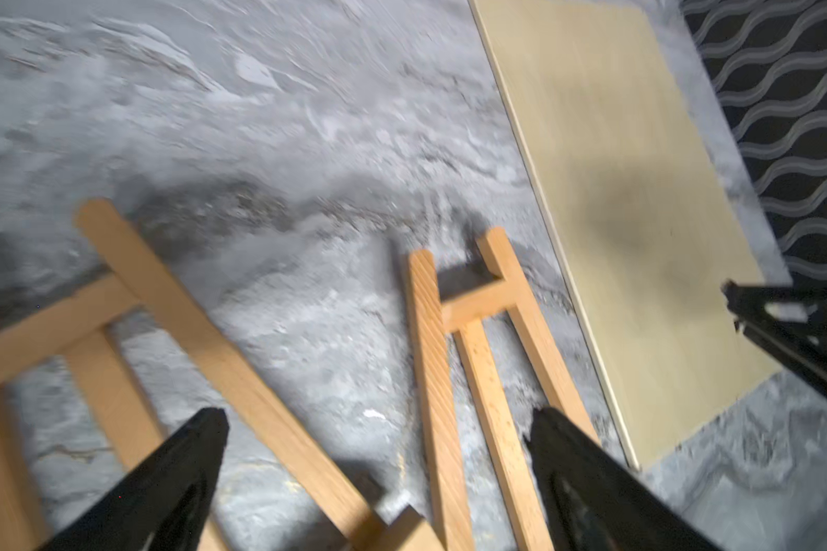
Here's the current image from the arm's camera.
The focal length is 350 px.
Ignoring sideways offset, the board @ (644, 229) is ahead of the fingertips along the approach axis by 27.6cm.
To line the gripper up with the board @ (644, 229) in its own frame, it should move 28.4cm to the right and 8.0cm down.
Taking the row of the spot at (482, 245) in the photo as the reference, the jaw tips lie below it.
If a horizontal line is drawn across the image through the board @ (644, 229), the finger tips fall below it.
